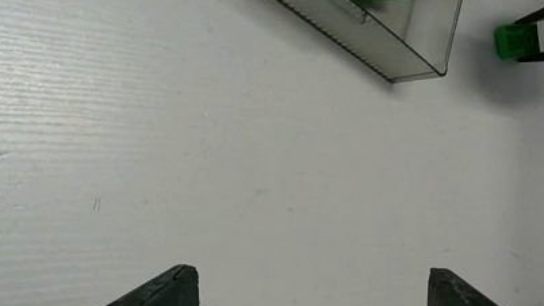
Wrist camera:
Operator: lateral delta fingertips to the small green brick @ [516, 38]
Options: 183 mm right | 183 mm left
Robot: 183 mm right
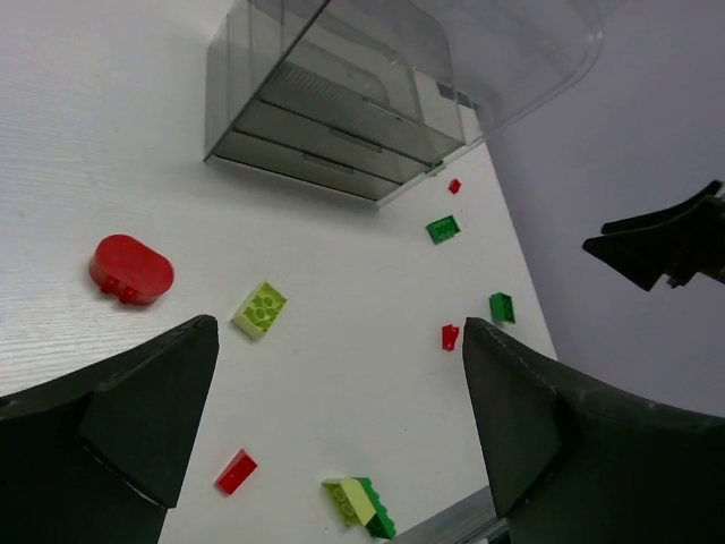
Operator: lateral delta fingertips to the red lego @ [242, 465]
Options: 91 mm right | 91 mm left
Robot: 91 mm left
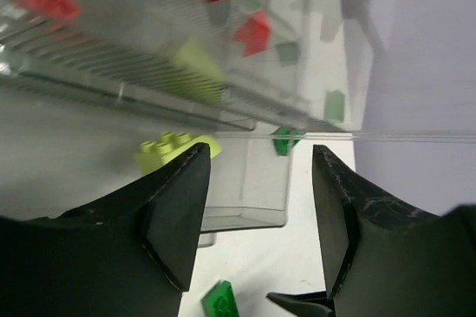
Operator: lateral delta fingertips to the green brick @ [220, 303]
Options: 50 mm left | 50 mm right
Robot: 50 mm left
